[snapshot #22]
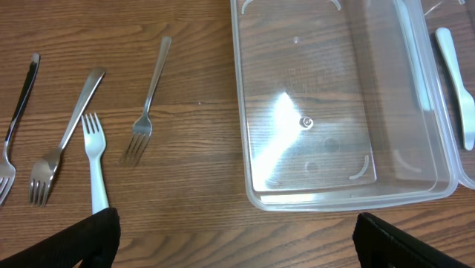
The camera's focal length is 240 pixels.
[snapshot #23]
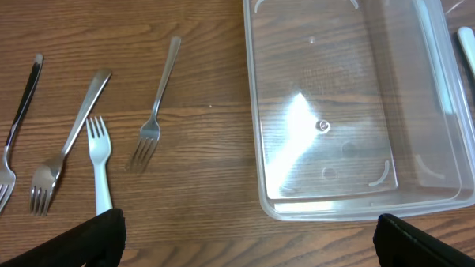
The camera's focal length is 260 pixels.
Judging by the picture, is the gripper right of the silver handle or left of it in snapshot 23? right
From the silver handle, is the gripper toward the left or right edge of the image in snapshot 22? right
